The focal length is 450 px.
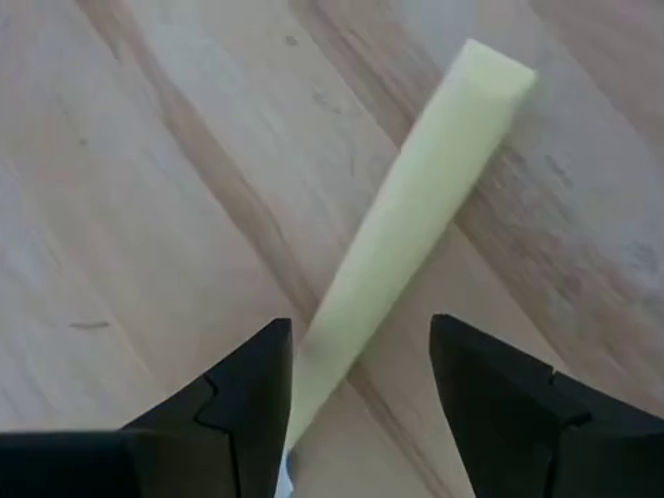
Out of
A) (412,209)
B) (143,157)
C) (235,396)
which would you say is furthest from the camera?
(143,157)

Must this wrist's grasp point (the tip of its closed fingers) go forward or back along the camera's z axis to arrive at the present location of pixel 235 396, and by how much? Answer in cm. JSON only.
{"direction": "back", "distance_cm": 4.3}

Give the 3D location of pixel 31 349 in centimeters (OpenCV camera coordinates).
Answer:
(-9.4, 3.1, 13.5)

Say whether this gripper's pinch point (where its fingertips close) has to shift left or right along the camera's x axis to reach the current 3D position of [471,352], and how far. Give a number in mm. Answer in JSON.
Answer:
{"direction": "right", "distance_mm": 20}

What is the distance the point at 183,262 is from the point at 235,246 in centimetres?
1.7

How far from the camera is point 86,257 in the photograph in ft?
0.433

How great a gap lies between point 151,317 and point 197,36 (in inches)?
3.22

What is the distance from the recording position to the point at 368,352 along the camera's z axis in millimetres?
119

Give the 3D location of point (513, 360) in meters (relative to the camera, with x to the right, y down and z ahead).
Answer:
(0.032, 0.020, 0.080)

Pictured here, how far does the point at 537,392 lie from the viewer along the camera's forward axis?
6.8 centimetres

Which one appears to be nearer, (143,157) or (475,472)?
(475,472)

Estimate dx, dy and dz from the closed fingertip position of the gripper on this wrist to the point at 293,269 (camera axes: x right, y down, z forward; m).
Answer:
(-0.017, -0.015, 0.012)

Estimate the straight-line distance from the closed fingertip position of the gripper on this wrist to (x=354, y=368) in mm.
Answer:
15

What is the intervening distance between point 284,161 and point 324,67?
0.027 metres

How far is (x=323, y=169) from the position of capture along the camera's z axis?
121 millimetres

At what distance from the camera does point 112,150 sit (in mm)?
131

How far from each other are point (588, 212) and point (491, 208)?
2.3 centimetres

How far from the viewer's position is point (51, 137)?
0.439 feet

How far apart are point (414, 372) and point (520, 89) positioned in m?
0.073

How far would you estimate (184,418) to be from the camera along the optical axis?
0.198 ft

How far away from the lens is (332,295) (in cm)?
11.6

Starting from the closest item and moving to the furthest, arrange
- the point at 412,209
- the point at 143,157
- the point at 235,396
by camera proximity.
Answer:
the point at 235,396, the point at 412,209, the point at 143,157

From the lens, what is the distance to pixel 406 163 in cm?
10.8

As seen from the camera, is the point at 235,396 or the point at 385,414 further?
the point at 385,414

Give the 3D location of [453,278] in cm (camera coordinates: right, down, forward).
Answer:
(3.1, 0.8, 11.5)

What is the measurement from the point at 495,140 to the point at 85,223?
0.117 metres
